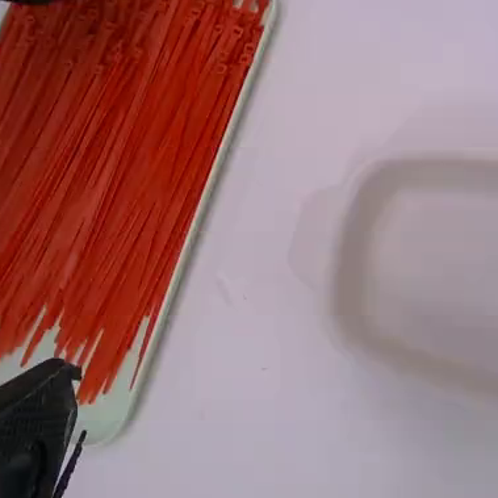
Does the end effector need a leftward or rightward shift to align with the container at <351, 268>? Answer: right
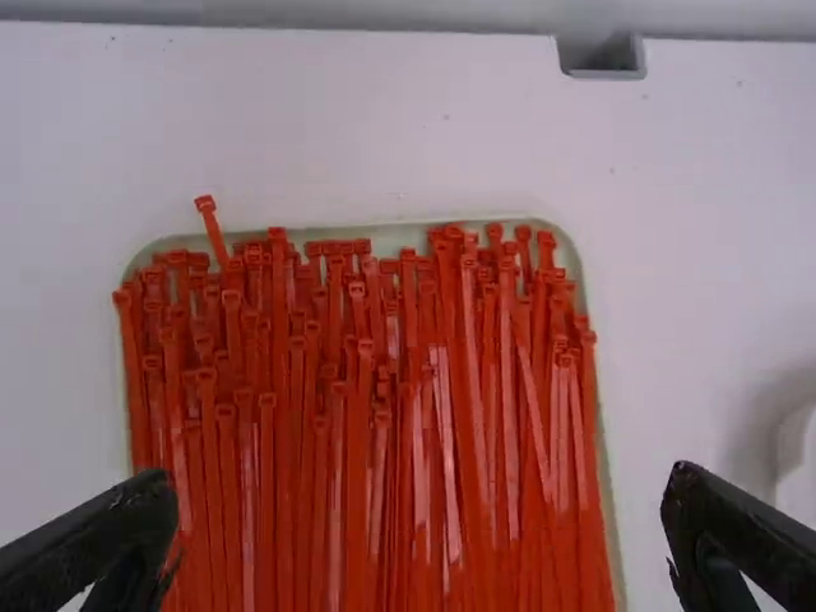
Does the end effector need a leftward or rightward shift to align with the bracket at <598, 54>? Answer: right
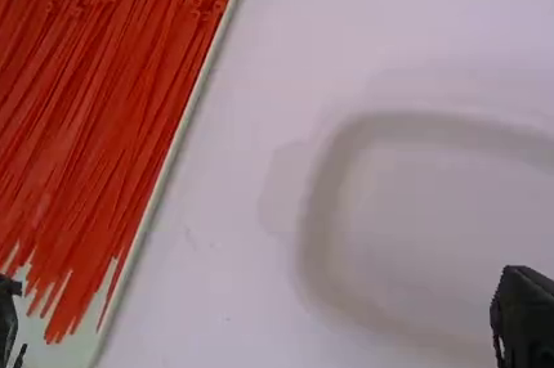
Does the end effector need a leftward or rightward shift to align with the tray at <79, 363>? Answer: left
